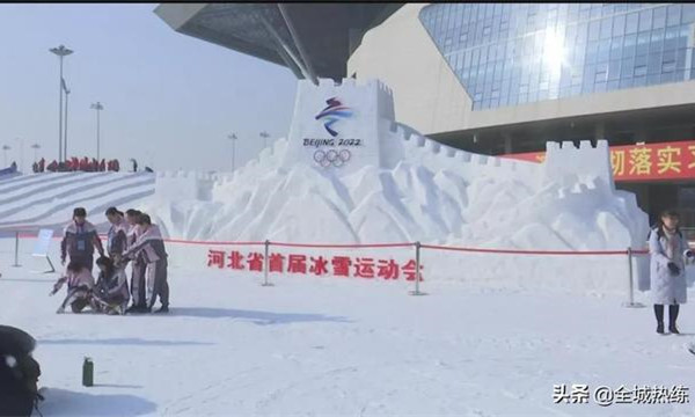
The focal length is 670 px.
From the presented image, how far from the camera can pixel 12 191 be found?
3181cm

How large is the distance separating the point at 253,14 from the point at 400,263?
3949cm

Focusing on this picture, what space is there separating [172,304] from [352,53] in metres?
43.9

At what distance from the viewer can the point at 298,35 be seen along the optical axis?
52594mm

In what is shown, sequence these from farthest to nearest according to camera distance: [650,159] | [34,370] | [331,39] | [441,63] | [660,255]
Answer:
1. [331,39]
2. [441,63]
3. [650,159]
4. [660,255]
5. [34,370]

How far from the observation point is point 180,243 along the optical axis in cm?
1537

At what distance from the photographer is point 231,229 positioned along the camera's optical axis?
1544cm

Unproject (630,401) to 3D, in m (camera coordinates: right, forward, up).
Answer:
(1.94, 4.59, -1.32)

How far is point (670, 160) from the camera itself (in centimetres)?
2469

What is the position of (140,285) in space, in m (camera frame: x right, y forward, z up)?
(-2.59, 8.40, -0.96)

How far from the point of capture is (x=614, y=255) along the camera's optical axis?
11.1 meters

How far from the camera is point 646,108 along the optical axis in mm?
28844

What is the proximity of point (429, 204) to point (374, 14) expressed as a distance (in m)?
40.3

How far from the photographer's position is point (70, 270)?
8375 millimetres

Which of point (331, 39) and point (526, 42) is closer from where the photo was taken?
point (526, 42)

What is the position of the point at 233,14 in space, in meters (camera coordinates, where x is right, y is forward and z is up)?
(-8.20, 48.19, 13.94)

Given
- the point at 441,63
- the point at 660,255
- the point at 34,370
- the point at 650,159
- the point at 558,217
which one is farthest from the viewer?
the point at 441,63

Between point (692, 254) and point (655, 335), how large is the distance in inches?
85.0

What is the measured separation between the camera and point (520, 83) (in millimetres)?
33594

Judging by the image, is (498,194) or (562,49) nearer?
(498,194)

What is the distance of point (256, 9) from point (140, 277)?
41360mm

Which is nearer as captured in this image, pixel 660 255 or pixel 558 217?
pixel 660 255

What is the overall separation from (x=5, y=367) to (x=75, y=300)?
15.5 ft
